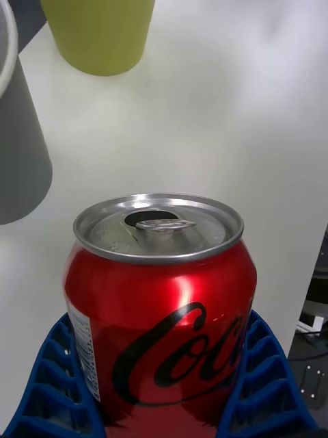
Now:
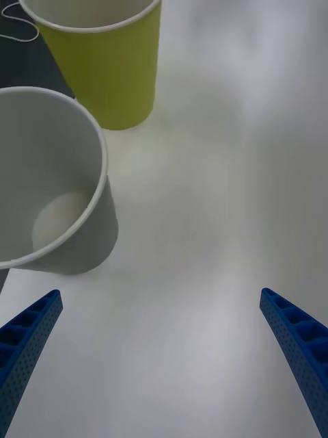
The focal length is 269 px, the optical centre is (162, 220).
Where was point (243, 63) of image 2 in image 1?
[256, 50]
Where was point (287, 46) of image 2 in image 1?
[308, 48]
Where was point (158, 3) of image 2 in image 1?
out of view
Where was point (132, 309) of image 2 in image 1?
[36, 283]
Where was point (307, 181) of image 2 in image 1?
[279, 199]
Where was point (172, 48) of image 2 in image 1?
[185, 4]
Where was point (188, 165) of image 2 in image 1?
[156, 140]
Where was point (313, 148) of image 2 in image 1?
[297, 166]
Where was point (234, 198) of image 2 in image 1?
[195, 192]
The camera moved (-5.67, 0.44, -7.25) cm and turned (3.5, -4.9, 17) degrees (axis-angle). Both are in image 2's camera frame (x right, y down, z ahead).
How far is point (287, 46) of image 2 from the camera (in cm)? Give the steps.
Same point in image 1: (308, 48)
Lens distortion: small
With the camera's turn undone = (308, 48) rotated by (-3.5, 4.9, -17) degrees = (276, 26)
Parallax in y = 26 - 46 = -20 px
Pixels from centre = 26 - 220 = -194 px
Depth = (focal length * move down - pixels from centre * move ahead) / parallax = (269 * 0.44 - (-194) * (-7.25)) / (-20) = (118.36 - 1406.5) / (-20) = -1288.14 / (-20) = 64.4 cm
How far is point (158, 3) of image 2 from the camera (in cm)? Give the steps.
Same point in image 1: out of view, so can't triangulate
Depth ≈ 36.1 cm
